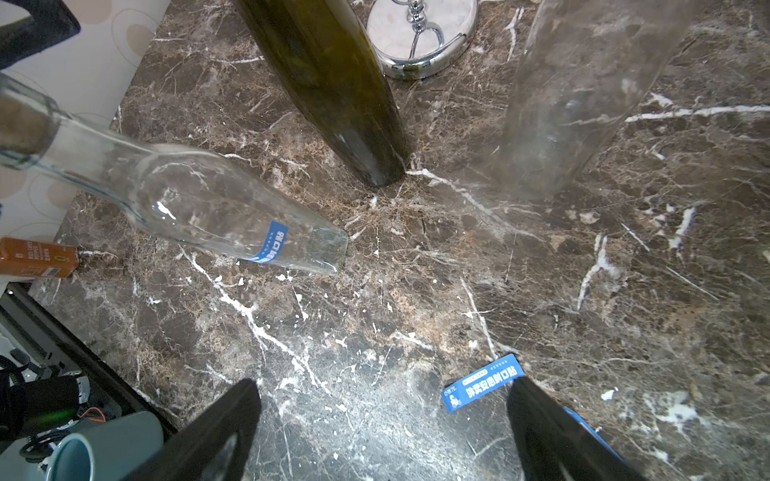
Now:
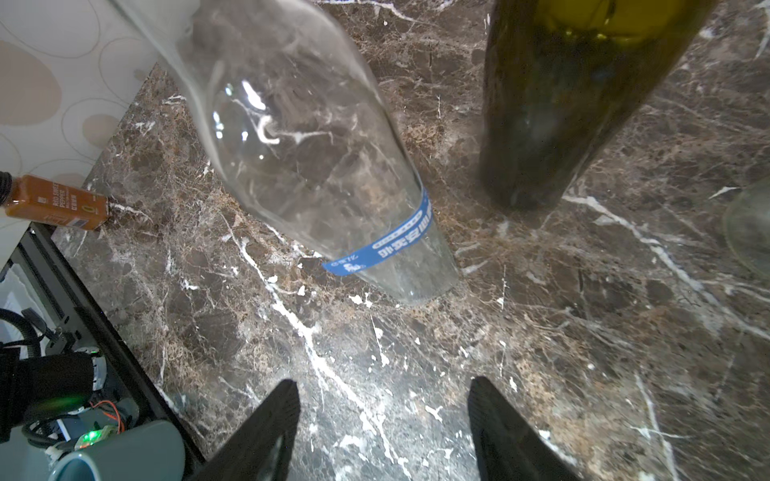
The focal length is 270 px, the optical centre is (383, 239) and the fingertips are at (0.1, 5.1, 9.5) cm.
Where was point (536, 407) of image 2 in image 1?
[405, 318]
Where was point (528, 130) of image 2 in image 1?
[344, 140]
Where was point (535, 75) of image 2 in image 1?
[317, 112]
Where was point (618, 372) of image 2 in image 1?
[450, 280]
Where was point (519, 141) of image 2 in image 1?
[345, 148]
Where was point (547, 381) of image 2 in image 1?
[410, 299]
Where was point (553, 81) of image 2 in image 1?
[327, 111]
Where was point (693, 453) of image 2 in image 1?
[497, 319]
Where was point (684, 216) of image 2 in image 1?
[478, 169]
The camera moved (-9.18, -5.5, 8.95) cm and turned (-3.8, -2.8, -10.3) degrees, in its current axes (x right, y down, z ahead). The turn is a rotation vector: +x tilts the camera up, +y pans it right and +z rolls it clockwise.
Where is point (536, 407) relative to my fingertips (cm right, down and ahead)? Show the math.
Same point in image 1: (405, 318)
Lens distortion: small
Without the rotation = (405, 318) rotated by (3.8, 2.8, 10.3) degrees = (405, 303)
Parallax in x = 405 − 536 = -131 px
Pixels from centre = 405 − 383 = 22 px
Depth = (focal length × move right − pixels from centre × move ahead) ÷ parallax = (270 × (-9.18) − 22 × 8.95) ÷ (-131) = (-2478.6 − 196.9) ÷ (-131) = -2675.5 ÷ (-131) = 20.4 cm
Right of the camera ≈ 11.6 cm
Down from the camera ≈ 11.9 cm
From the fingertips = (right, down, depth) − fingertips = (11.6, 11.9, 20.4) − (0.1, 5.1, 9.5) = (11.5, 6.8, 10.9) cm
Between the fingers? no
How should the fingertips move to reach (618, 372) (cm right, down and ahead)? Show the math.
Same point in image 1: (450, 280)
Lens distortion: small
Without the rotation = (450, 280) rotated by (3.8, 2.8, 10.3) degrees = (457, 275)
Parallax in x = 457 − 618 = -161 px
Pixels from centre = 457 − 383 = 74 px
Depth = (focal length × move right − pixels from centre × move ahead) ÷ parallax = (270 × (-9.18) − 74 × 8.95) ÷ (-161) = (-2478.6 − 662.3) ÷ (-161) = -3140.9 ÷ (-161) = 19.5 cm
Right of the camera ≈ 17.0 cm
Down from the camera ≈ 9.0 cm
From the fingertips = (right, down, depth) − fingertips = (17.0, 9.0, 19.5) − (0.1, 5.1, 9.5) = (16.9, 3.9, 10.0) cm
Between the fingers? no
